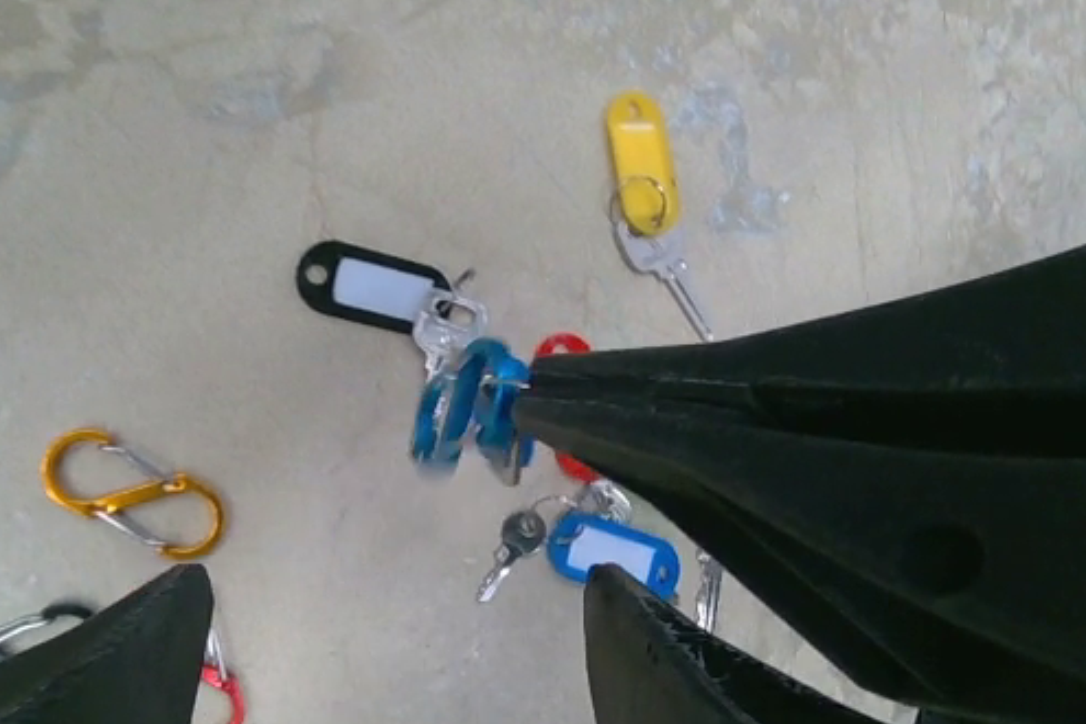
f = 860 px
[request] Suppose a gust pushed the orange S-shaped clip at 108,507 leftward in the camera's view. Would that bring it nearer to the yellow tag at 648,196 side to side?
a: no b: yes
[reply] a
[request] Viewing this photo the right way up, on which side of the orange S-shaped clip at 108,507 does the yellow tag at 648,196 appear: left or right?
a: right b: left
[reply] a
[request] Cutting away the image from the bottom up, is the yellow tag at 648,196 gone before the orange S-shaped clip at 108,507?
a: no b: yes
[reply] a
